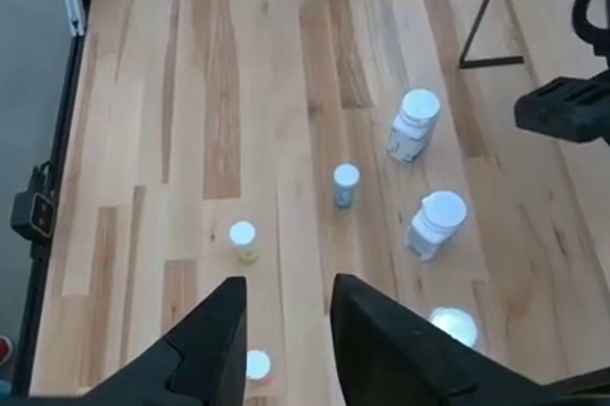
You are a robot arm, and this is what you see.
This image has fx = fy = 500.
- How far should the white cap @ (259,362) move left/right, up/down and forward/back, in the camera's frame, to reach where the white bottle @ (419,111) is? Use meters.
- right 0.171 m, up 0.245 m and forward 0.068 m
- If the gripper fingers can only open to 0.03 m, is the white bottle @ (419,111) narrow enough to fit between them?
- no
